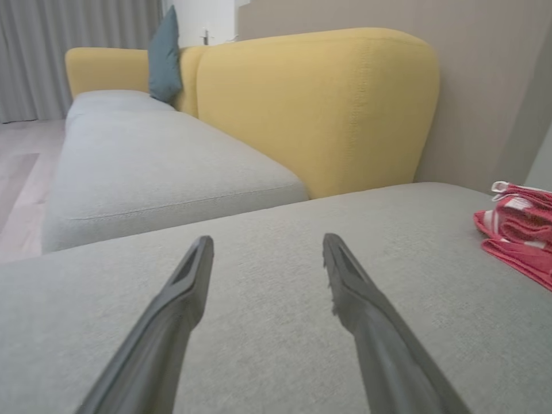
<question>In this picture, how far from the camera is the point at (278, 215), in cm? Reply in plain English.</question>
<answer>The point at (278, 215) is at a depth of 42.4 cm.</answer>
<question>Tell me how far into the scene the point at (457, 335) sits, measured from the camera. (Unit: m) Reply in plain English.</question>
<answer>The estimated depth of the point at (457, 335) from the camera is 0.234 m.</answer>
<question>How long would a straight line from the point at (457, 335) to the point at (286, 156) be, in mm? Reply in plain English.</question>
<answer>The 3D distance between the point at (457, 335) and the point at (286, 156) comes to 653 mm.</answer>
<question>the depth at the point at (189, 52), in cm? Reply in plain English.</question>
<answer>Along the camera's viewing axis, the point at (189, 52) is 159.2 cm out.</answer>
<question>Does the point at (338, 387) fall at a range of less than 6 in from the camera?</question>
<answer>no</answer>
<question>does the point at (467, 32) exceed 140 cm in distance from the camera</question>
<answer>no</answer>
